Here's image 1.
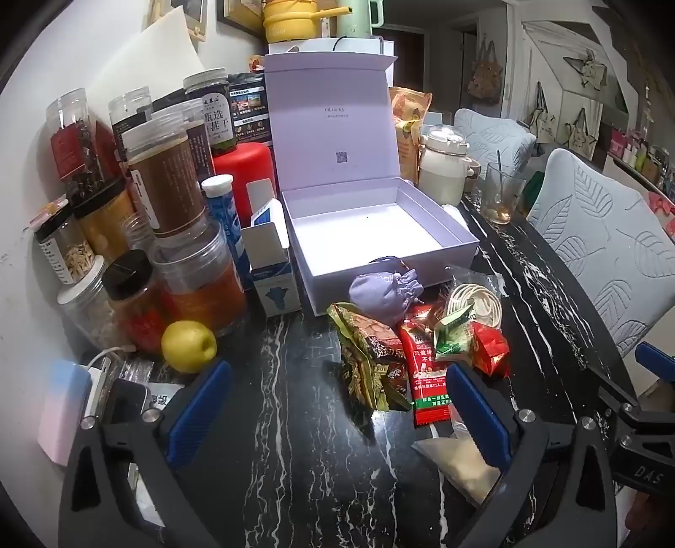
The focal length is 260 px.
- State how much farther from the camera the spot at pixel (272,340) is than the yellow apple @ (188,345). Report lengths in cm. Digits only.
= 5.9
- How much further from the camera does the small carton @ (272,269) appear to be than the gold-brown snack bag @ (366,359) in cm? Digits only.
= 5.1
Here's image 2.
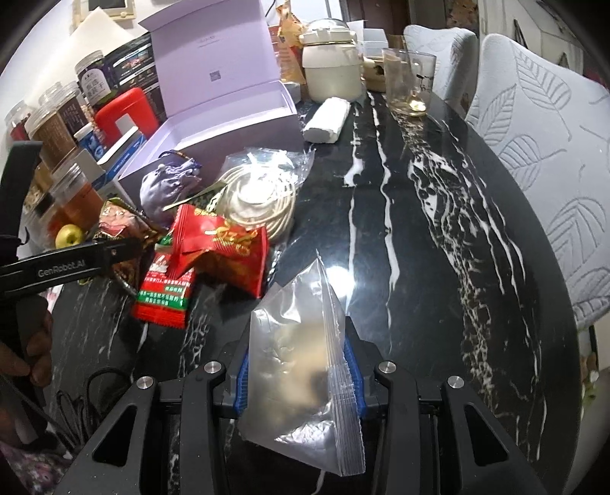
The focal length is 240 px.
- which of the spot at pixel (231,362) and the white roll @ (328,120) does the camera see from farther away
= white roll @ (328,120)
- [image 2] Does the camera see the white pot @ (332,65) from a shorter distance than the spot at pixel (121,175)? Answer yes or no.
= no
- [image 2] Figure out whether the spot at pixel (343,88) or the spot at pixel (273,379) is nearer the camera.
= spot at pixel (273,379)
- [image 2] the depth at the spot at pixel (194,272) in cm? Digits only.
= 16.7
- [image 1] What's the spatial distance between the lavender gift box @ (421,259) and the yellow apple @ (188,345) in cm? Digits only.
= 25.7
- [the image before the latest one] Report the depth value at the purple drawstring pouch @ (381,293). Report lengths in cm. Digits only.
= 24.8
